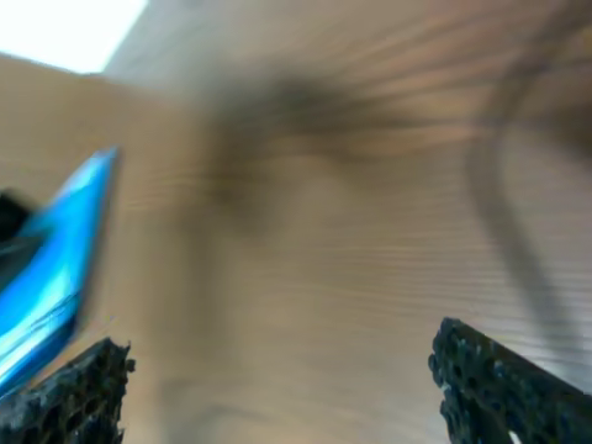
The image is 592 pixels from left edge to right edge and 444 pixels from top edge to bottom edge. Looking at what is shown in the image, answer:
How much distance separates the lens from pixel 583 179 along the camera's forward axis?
15.7cm

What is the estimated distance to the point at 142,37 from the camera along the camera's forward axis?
568mm

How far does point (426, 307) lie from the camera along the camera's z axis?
202 mm

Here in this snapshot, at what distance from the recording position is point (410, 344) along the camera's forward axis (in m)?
0.208

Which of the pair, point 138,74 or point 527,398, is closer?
point 527,398

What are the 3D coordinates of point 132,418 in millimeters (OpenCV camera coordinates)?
(-208, 250, 492)

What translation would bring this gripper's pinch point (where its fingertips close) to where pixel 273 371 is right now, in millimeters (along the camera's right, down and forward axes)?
(-9, 73, 193)

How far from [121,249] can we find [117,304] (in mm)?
79

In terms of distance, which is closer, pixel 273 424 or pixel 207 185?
pixel 273 424

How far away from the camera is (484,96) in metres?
0.188

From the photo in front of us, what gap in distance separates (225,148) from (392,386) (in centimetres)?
24.2

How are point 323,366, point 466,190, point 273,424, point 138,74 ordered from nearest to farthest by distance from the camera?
point 466,190
point 323,366
point 273,424
point 138,74

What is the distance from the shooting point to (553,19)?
0.169 metres

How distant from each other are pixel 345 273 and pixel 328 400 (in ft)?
0.259

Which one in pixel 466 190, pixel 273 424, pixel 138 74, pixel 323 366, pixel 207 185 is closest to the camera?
pixel 466 190

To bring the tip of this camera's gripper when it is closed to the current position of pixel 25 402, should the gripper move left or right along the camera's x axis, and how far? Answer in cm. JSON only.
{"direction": "left", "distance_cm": 3.7}

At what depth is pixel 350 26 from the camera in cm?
25.4

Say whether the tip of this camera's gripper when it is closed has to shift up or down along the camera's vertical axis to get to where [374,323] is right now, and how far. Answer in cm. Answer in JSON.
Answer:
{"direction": "down", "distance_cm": 2.2}

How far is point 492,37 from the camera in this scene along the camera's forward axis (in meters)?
0.187

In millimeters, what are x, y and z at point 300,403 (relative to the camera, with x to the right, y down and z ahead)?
(2, 120, 265)

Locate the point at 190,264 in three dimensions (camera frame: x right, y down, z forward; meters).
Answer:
(-0.107, 0.043, 0.398)

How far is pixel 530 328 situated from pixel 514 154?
0.236 ft

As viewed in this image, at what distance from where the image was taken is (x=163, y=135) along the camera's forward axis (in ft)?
1.570

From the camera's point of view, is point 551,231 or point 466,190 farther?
point 466,190

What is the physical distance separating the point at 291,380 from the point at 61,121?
812mm

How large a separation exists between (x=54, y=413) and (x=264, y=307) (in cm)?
23.7

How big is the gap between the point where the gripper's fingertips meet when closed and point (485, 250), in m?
0.128
